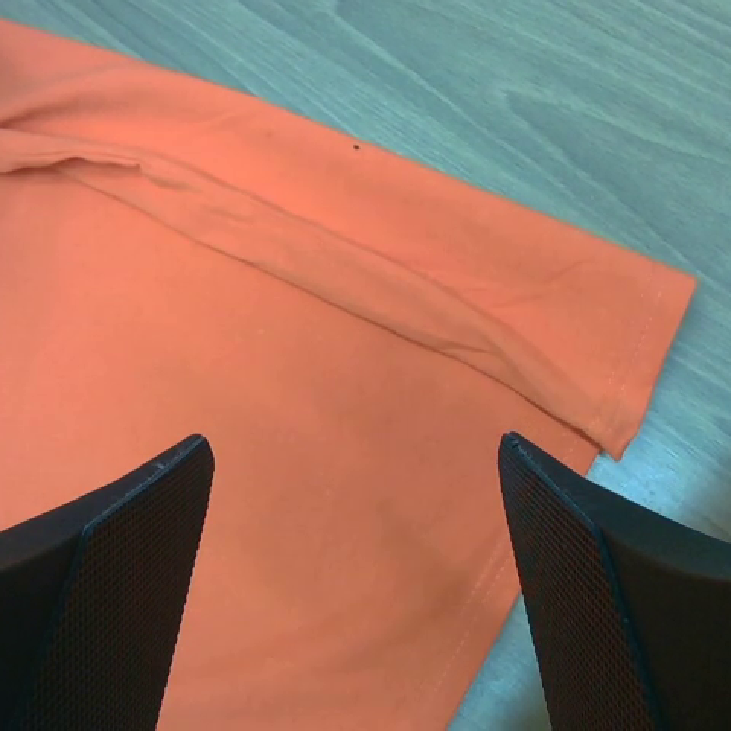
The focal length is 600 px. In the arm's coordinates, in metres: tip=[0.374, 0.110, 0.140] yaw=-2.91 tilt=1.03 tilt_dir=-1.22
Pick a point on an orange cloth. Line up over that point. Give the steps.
Orange cloth: pixel (139, 258)
Going straight down, the gripper lands at: (419, 452)
Offset right in the image ≈ -0.143 m
Offset up in the image ≈ 0.103 m
Image right, in the arm's axes = (cos(yaw), sin(yaw)) = (cos(-2.91), sin(-2.91)) = (-0.973, -0.230)
Image up, in the arm's axes = (-sin(yaw), cos(yaw)) = (0.230, -0.973)
Move = offset right * image right + offset up * image up = -0.143 * (-0.973, -0.230) + 0.103 * (0.230, -0.973) = (0.163, -0.067) m
New position = tip + move = (0.374, 0.110) + (0.163, -0.067) = (0.537, 0.043) m
Length of the move = sqrt(0.163^2 + (-0.067)^2) = 0.176 m
Lined up before the move (within 0.02 m)? 0.176 >= 0.02, so no
